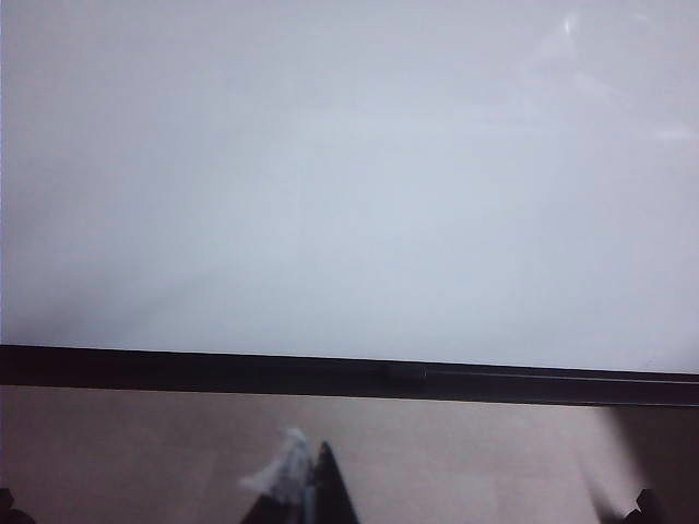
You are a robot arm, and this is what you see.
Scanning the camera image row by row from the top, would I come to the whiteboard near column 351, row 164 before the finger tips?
yes
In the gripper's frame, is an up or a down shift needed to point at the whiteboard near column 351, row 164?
down
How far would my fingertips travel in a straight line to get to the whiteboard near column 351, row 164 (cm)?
approximately 25.8 cm
